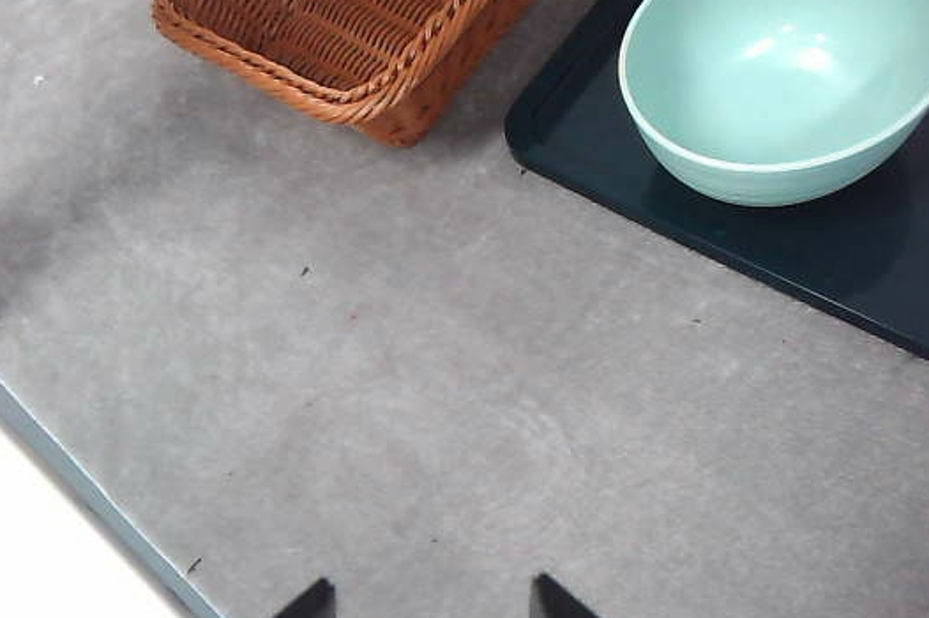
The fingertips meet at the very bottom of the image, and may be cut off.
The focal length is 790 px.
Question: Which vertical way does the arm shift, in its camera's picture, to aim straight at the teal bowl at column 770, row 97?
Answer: up

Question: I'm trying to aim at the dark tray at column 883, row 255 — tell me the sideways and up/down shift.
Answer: 18.0cm to the right, 1.6cm up

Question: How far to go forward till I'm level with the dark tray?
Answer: 21.4cm

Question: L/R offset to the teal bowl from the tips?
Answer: 15.3cm to the right

